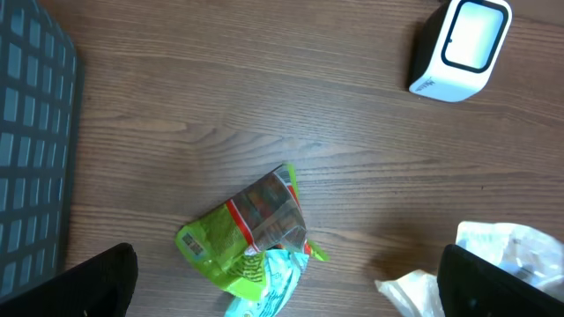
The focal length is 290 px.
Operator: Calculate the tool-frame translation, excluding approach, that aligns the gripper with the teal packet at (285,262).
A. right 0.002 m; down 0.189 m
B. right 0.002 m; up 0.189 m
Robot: A
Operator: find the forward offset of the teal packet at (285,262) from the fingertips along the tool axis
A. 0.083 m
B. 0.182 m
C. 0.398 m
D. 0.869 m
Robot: B
